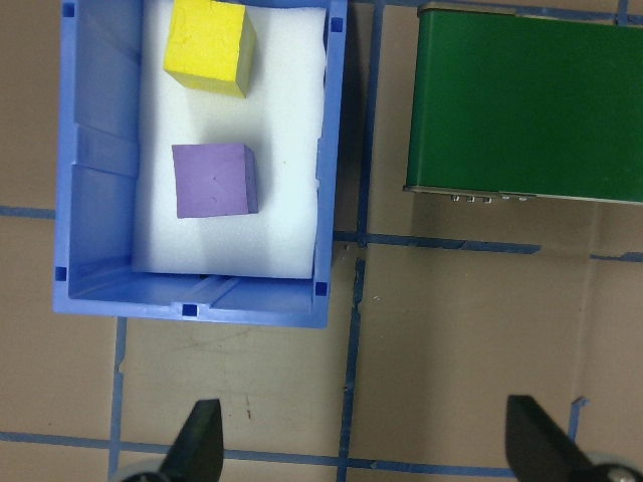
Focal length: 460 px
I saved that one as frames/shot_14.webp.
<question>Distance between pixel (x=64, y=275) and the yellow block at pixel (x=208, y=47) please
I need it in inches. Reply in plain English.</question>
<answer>I get 8.1 inches.</answer>
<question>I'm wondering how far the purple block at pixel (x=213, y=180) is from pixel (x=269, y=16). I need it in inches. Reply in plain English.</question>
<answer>The distance is about 6.6 inches.</answer>
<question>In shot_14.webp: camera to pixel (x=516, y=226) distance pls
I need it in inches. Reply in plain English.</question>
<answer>The camera is 18.4 inches from pixel (x=516, y=226).</answer>
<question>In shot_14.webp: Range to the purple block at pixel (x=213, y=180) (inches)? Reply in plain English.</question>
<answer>About 14.7 inches from the camera.</answer>
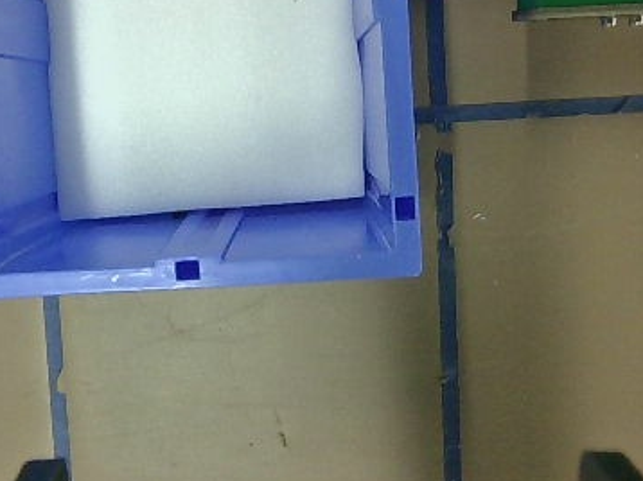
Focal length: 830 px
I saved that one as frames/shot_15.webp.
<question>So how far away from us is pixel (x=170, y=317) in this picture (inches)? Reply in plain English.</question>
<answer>The depth is 19.7 inches.</answer>
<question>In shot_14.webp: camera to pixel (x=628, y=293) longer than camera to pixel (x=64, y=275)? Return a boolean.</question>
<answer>True</answer>
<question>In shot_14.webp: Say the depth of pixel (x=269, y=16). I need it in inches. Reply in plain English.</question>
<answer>About 16.6 inches from the camera.</answer>
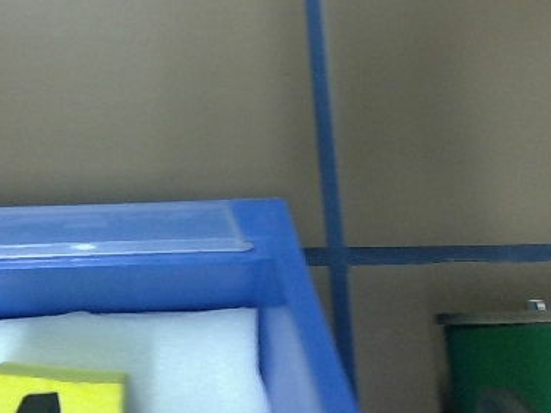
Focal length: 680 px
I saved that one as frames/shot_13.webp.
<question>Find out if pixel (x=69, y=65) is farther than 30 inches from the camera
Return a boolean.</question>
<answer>False</answer>
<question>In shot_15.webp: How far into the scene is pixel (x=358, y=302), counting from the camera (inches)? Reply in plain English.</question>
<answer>Estimated at 19.6 inches.</answer>
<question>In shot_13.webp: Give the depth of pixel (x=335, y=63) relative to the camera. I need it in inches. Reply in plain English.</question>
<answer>Looks like 15.9 inches.</answer>
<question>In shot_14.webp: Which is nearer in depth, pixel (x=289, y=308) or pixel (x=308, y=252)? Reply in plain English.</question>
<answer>Pixel (x=289, y=308) is closest.</answer>
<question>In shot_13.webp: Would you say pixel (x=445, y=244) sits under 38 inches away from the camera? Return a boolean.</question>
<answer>True</answer>
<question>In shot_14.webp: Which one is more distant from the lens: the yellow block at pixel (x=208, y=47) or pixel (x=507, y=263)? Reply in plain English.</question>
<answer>Pixel (x=507, y=263) is the more distant one.</answer>
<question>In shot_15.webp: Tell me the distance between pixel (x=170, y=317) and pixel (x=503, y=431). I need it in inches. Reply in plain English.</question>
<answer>~8.3 inches</answer>
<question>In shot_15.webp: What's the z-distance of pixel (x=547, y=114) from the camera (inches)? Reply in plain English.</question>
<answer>18.9 inches or so.</answer>
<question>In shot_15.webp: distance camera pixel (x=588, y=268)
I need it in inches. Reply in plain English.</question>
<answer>Around 19.6 inches.</answer>
